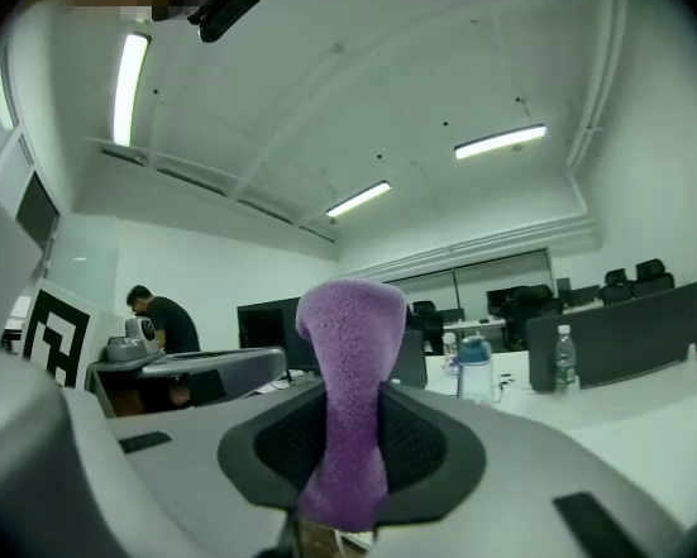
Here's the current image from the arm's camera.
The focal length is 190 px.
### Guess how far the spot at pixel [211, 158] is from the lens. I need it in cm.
231.8 cm

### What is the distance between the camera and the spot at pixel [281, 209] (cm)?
394.0 cm

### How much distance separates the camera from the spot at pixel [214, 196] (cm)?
283.7 cm

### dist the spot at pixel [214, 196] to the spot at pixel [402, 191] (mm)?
3447 mm

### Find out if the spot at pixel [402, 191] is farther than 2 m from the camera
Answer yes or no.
yes

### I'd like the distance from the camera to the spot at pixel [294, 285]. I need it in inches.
147.2 in

